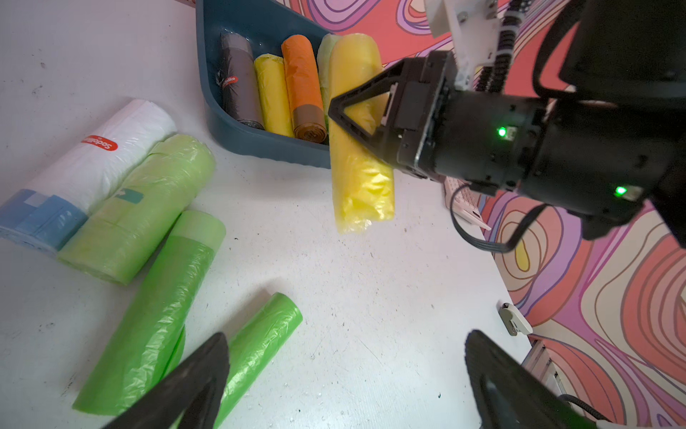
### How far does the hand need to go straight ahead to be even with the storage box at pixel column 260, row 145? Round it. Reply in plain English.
Estimated 9 in.

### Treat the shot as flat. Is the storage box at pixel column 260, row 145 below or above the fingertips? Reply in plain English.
In the shot, the storage box at pixel column 260, row 145 is above the fingertips.

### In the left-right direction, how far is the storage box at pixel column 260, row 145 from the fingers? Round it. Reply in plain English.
Roughly 4 in to the left.

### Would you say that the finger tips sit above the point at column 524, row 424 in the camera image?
Yes.

